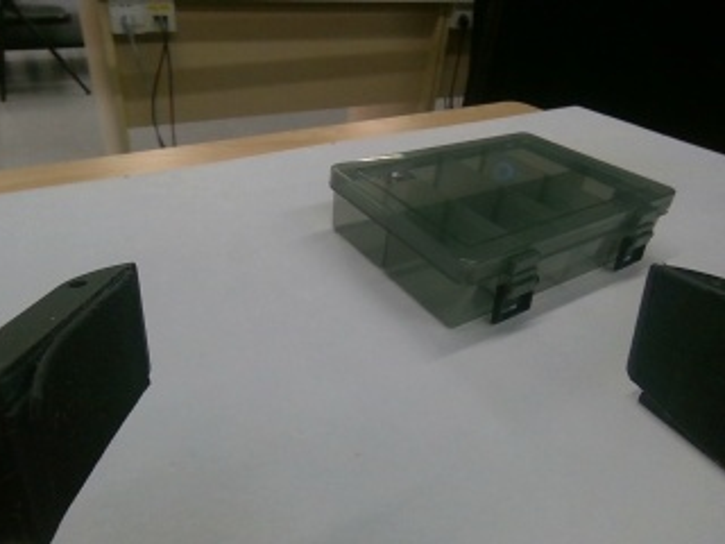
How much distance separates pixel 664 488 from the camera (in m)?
0.20

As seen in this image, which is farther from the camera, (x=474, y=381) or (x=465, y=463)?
(x=474, y=381)

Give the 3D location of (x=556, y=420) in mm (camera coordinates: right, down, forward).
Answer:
(88, 68, 228)

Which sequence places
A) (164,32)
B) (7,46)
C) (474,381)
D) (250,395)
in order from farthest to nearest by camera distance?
(7,46)
(164,32)
(474,381)
(250,395)

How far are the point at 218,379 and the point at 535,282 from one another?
0.17m

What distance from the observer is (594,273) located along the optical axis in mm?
337

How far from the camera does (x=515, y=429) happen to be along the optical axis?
8.72 inches

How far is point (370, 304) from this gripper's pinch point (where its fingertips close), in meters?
0.17

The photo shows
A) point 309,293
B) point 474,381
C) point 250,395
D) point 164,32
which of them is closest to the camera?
point 250,395

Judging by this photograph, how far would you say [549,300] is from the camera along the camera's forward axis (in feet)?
1.00

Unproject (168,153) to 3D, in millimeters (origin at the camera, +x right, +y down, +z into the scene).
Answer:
(-199, -122, 493)

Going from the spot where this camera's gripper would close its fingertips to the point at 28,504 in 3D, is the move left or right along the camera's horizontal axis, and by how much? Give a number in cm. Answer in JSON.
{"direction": "left", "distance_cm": 4.4}

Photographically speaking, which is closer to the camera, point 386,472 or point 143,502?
point 143,502

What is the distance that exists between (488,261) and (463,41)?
184.3 centimetres

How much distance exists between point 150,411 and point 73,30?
3372mm

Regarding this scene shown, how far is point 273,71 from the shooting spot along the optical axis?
1602mm

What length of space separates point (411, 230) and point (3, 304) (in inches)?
8.85

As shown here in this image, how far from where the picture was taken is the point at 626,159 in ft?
1.73

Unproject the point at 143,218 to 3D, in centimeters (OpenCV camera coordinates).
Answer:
(-15.6, -3.8, 34.2)

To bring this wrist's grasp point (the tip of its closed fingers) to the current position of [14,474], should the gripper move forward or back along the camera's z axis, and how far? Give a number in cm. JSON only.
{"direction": "back", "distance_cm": 5.6}

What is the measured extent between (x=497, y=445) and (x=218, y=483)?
116mm

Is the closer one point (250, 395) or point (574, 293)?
point (250, 395)

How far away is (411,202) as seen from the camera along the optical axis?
0.988 ft

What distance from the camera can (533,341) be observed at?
27.2cm

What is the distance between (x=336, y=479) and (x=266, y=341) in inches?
3.37

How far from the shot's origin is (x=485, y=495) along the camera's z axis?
7.60 inches

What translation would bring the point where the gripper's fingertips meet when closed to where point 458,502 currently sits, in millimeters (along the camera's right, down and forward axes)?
(33, 86, 78)
